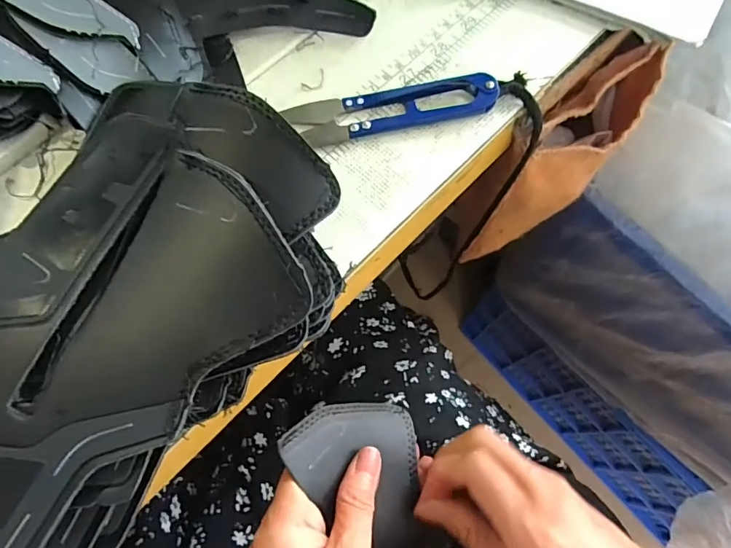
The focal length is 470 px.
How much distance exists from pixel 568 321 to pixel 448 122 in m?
0.451

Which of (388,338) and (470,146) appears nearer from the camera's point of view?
(470,146)

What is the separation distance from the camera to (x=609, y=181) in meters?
0.424

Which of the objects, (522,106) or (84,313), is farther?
(522,106)

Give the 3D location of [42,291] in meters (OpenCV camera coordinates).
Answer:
(-0.119, 0.006, 0.173)

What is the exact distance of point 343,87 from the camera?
24.6 cm

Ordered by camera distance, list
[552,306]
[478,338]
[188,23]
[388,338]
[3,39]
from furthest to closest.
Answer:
[478,338], [552,306], [388,338], [188,23], [3,39]

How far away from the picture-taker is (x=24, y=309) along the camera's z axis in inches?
6.79

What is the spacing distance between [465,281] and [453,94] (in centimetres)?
79.5

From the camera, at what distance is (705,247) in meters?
0.386

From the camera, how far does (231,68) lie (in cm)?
24.4

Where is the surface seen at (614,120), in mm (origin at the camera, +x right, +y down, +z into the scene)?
(189, -117, 357)

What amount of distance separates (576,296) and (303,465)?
1.410 ft

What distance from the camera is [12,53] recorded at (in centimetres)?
20.0

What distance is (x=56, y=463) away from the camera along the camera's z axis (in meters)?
0.154

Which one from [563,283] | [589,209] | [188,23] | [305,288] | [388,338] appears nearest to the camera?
[305,288]

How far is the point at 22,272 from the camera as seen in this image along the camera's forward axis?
0.572ft

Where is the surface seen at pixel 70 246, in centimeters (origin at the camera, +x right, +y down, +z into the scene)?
(-11.1, -1.0, 17.7)

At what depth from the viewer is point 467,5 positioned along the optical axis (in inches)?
10.42

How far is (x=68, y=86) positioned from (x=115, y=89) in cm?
1.9

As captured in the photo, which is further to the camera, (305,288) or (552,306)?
(552,306)

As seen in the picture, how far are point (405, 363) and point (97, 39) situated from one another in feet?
0.910

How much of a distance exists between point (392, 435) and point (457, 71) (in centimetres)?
19.8
